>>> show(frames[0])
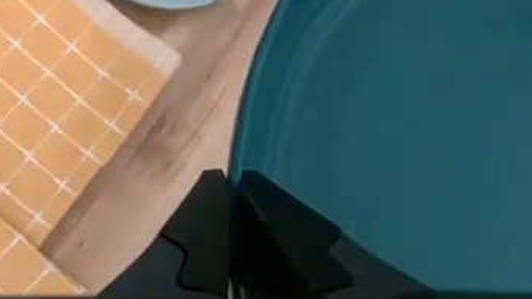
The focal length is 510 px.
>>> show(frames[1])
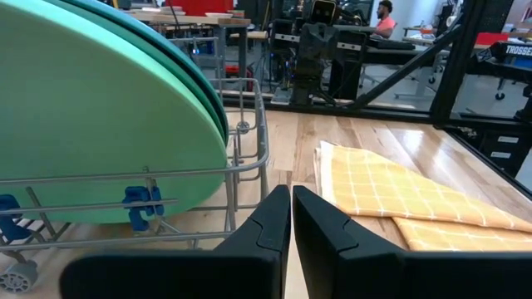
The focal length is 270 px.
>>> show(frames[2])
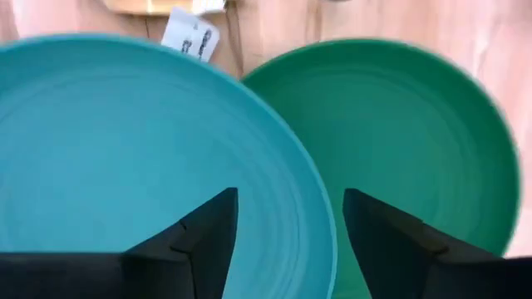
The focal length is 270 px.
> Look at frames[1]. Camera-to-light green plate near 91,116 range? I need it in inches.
The light green plate near 91,116 has a depth from the camera of 6.3 inches.
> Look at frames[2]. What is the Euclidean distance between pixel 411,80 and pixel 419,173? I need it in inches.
The estimated distance from pixel 419,173 to pixel 411,80 is 3.1 inches.
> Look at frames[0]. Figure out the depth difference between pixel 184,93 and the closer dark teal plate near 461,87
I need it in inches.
Subtracting the depth of the dark teal plate near 461,87 from that of pixel 184,93 gives 11.7 inches.
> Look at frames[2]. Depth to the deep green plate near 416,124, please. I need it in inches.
From the look of it, the deep green plate near 416,124 is 8.6 inches from the camera.
